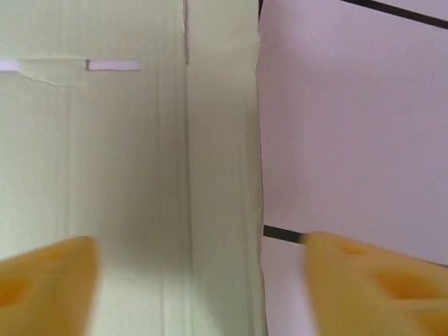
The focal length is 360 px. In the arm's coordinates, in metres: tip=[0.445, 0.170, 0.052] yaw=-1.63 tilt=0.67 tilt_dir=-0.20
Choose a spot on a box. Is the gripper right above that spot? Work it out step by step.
Box: pixel (219, 154)
Where the gripper would land: (187, 236)
Error right in the picture ≈ 0.012 m
Error up in the picture ≈ 0.030 m
Picture right, in the arm's axes = (cos(yaw), sin(yaw)) = (cos(-1.63), sin(-1.63)) = (-0.059, -0.998)
Picture up, in the arm's axes = (-sin(yaw), cos(yaw)) = (0.998, -0.059)
Move = error right * picture right + error up * picture up = 0.012 * (-0.059, -0.998) + 0.030 * (0.998, -0.059) = (0.029, -0.014) m
Target = tip + move = (0.445, 0.170) + (0.029, -0.014) = (0.474, 0.156) m
Distance to move = sqrt(0.029^2 + (-0.014)^2) = 0.032 m
Lined up (within 0.02 m)? 0.032 >= 0.02, so no
